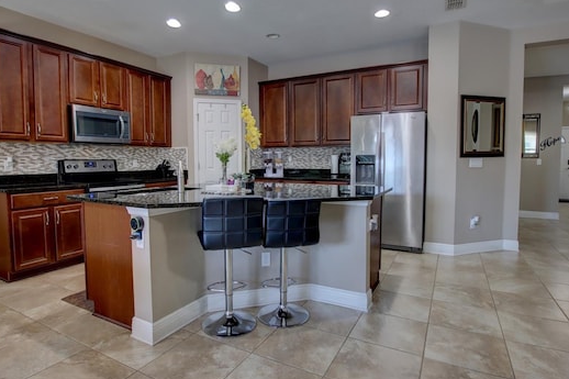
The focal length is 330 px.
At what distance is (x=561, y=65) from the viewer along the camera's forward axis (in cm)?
561

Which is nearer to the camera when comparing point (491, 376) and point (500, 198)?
point (491, 376)

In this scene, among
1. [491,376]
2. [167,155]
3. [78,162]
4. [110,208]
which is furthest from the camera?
[167,155]

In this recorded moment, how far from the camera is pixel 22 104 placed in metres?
3.26

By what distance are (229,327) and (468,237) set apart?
10.9 ft

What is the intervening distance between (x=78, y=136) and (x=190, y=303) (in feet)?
8.63

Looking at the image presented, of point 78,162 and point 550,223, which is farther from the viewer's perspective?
point 550,223

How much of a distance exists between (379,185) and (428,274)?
1235 mm

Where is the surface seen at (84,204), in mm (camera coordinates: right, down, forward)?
(-1490, 112, 2364)

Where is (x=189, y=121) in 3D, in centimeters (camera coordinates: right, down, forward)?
(-144, -103, 484)

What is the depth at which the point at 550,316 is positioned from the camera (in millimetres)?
2540

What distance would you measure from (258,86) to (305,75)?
2.63 ft

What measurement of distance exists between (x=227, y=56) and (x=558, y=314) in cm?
481

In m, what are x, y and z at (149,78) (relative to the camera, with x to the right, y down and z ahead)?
(-1.98, -1.63, 4.66)

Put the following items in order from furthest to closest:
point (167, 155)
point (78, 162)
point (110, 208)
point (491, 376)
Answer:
point (167, 155) → point (78, 162) → point (110, 208) → point (491, 376)

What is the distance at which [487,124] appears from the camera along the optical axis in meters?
4.11

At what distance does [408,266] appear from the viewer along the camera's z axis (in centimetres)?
366

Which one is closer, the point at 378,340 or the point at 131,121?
the point at 378,340

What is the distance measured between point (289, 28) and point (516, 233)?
388cm

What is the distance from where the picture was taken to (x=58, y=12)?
134 inches

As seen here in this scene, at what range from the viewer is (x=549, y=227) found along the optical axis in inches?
222

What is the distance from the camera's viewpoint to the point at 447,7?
11.6 feet

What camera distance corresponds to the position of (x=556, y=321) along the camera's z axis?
2475 mm
